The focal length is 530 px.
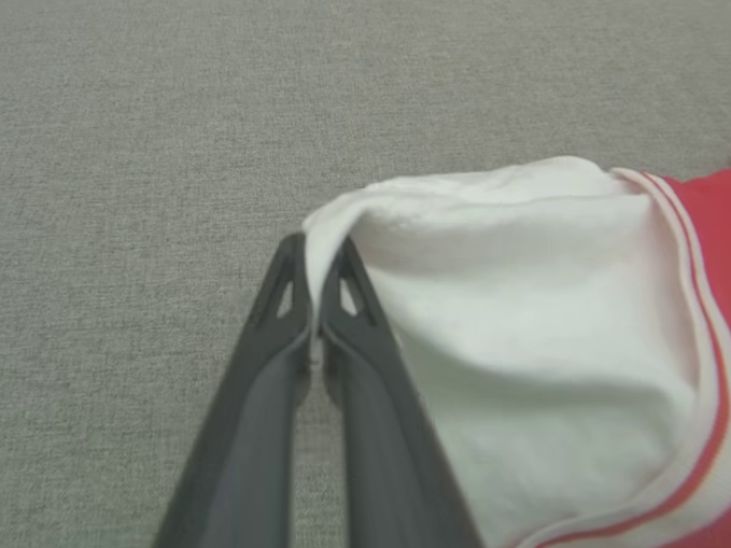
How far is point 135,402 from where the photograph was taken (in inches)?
6.48

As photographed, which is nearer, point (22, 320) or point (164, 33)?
point (22, 320)

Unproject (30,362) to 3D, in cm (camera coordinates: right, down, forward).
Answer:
(-11.2, 3.0, 16.7)

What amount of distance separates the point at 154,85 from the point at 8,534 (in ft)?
0.651

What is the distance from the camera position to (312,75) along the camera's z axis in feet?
0.853

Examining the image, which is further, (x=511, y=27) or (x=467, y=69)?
(x=511, y=27)

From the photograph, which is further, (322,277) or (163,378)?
(163,378)

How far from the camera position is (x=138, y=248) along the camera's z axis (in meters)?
0.194

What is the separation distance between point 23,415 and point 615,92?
0.966 ft

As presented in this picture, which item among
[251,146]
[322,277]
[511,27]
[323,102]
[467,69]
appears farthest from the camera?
[511,27]

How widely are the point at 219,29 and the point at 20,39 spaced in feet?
0.381

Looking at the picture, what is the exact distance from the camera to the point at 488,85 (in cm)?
26.6

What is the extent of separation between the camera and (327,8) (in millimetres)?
304

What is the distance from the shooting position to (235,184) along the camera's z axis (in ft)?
0.703

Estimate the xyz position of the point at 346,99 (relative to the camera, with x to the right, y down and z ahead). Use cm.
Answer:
(-0.9, -8.5, 25.0)

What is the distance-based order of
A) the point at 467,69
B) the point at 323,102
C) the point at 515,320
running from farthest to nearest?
the point at 467,69, the point at 323,102, the point at 515,320

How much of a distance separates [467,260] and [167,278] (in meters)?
0.113

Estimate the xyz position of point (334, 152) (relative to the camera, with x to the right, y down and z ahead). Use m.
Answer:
(-0.014, -0.054, 0.229)

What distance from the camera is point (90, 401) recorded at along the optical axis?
163mm

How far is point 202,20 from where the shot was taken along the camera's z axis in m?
0.285

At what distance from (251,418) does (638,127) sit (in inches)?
10.00

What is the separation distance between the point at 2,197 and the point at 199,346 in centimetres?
11.4

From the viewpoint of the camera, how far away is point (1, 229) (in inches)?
7.56
